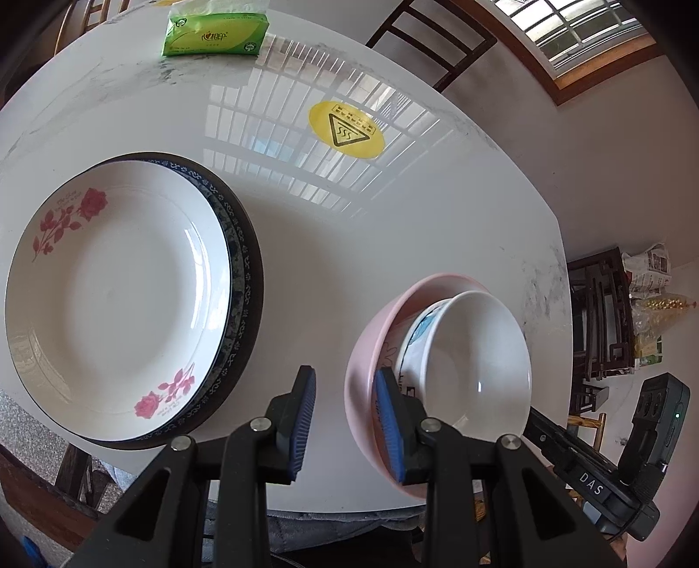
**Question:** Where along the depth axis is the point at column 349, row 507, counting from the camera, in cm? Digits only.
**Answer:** 18.2

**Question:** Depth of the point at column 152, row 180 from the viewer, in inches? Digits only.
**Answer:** 5.1

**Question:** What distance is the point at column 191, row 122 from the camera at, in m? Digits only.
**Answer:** 0.181

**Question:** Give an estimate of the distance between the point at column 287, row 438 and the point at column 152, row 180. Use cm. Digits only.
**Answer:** 17.2

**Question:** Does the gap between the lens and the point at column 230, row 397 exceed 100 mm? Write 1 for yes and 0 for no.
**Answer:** 1

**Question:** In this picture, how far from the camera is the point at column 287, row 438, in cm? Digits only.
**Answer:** 7.3

